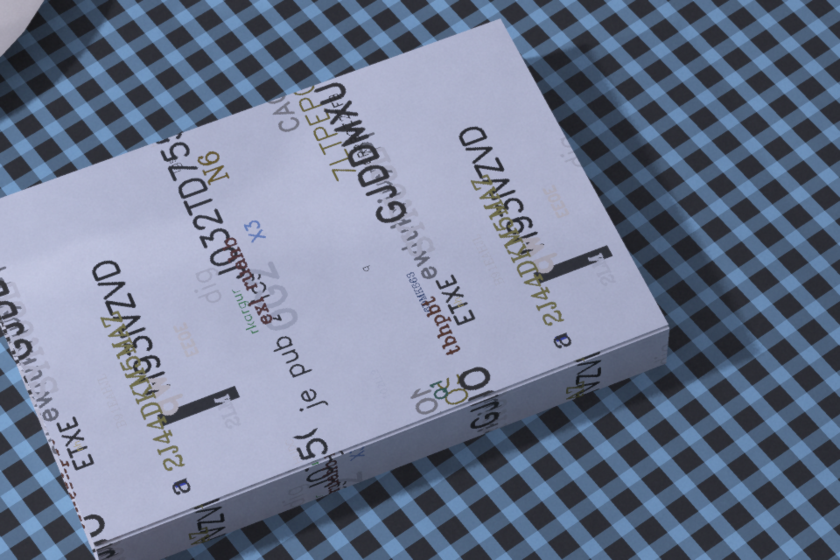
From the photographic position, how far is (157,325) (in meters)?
0.912

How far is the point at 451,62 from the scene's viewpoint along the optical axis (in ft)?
3.157

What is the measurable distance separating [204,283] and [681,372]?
0.154m

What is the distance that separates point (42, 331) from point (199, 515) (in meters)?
0.081

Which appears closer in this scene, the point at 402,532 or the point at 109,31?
the point at 402,532

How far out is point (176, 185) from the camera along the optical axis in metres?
0.939

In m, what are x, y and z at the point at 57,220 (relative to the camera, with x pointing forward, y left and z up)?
(0.933, 0.116, 0.019)

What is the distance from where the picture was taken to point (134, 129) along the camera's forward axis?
97.9 centimetres

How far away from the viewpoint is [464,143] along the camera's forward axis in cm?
94.5

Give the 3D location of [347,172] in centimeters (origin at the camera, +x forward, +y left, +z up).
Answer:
(94.0, 2.3, 3.5)

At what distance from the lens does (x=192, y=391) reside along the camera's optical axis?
2.951 feet

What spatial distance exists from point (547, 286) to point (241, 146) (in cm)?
11.2

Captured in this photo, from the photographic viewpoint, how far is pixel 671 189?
37.86 inches

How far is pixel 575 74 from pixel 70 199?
178mm

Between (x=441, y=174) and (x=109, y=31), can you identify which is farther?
(x=109, y=31)

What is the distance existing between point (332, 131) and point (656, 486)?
0.519 feet

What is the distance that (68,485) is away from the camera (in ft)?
2.980

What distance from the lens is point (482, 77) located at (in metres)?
0.959

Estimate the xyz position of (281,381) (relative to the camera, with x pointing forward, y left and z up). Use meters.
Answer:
(0.901, 0.043, -0.031)

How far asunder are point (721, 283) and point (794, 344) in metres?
0.032
